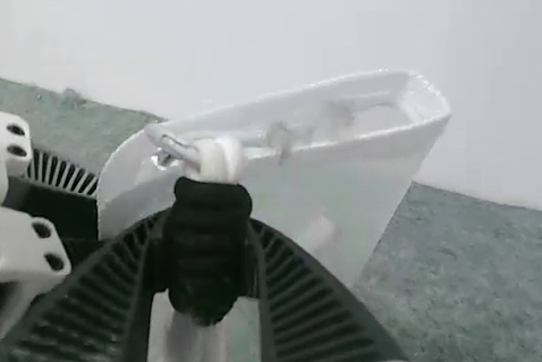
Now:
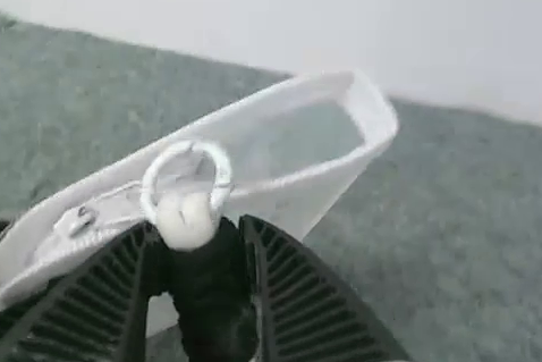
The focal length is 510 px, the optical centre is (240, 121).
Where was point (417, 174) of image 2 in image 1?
[476, 263]
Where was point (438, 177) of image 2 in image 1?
[498, 268]
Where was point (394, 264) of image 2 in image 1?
[454, 351]
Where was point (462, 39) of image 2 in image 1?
[517, 136]
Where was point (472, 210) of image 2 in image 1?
[537, 304]
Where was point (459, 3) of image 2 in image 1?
[513, 101]
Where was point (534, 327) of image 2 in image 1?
out of view
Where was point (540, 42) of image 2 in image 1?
out of view
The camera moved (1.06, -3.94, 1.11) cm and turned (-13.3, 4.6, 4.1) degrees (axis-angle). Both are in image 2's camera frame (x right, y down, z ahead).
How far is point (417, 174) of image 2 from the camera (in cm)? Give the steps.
In image 1: (476, 263)
Lens distortion: small
Corrected for the turn = (476, 263) rotated by (13.3, -4.6, -4.1) degrees = (426, 124)
Disparity in y = 124 − 174 = -50 px
Pixels from centre = 124 − 121 = 3 px
Depth = (focal length × move down − pixels from centre × move ahead) / disparity = (510 × (-3.94) − 3 × 1.11) / (-50) = (-2009.4 − 3.33) / (-50) = -2012.73 / (-50) = 40.3 cm
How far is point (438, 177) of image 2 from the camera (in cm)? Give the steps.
In image 1: (498, 268)
Lens distortion: small
Corrected for the turn = (498, 268) rotated by (13.3, -4.6, -4.1) degrees = (446, 127)
Disparity in y = 127 − 177 = -50 px
Pixels from centre = 127 − 121 = 6 px
Depth = (focal length × move down − pixels from centre × move ahead) / disparity = (510 × (-3.94) − 6 × 1.11) / (-50) = (-2009.4 − 6.66) / (-50) = -2016.06 / (-50) = 40.3 cm
